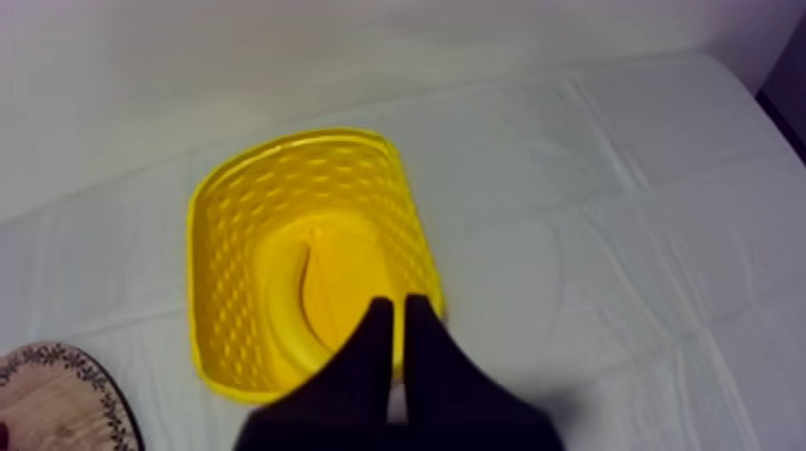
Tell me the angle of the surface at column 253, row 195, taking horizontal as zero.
85°
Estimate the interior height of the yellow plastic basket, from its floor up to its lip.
0.105 m
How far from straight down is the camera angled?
31°
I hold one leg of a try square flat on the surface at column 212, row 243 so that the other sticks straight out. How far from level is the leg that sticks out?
4°
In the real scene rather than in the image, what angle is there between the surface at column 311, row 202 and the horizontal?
75°
